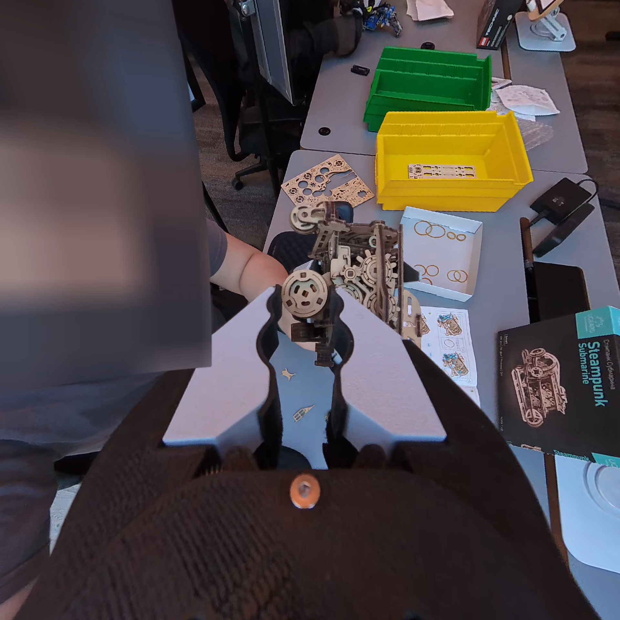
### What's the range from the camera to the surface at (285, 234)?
60.5 cm.

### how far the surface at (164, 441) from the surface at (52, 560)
2.3 cm.

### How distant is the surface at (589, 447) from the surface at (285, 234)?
60.4 cm.

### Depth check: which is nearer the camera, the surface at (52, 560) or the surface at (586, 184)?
The surface at (52, 560).

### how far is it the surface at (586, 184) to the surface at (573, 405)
60.3 cm.

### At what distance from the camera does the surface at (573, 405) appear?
35.5 cm.

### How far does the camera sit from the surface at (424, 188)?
55.7 cm.

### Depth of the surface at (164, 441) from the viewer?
6.3 cm.

